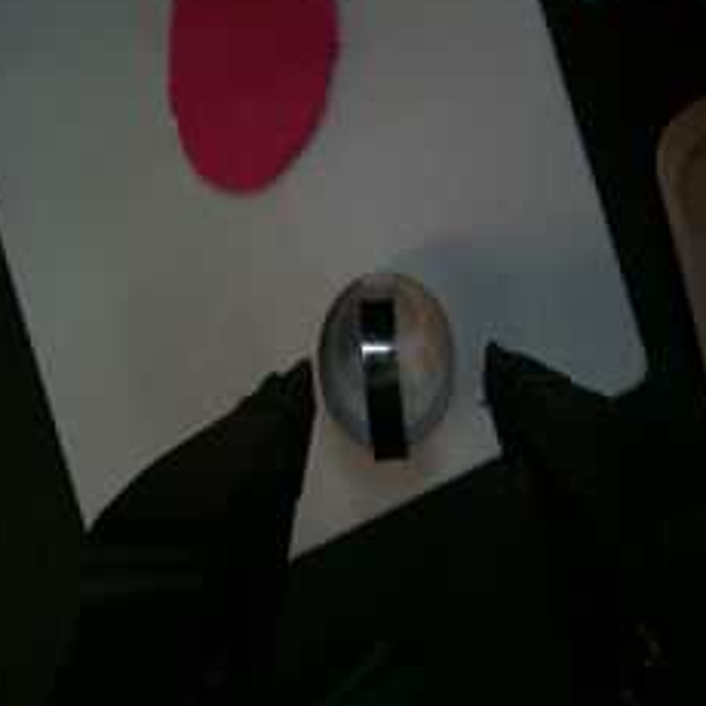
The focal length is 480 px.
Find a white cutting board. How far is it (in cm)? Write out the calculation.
Pixel: (446, 151)
Endpoints: (17, 280), (571, 117)
Apparent span = √((571 − 17)² + (280 − 117)²) = 577 px
Real span ≈ 26.8 cm
Distance from the camera = focal length × real span / apparent span = 480 × 26.8 / 577 = 22.3 cm
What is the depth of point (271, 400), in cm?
11.5
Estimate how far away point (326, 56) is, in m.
0.218
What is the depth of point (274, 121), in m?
0.220
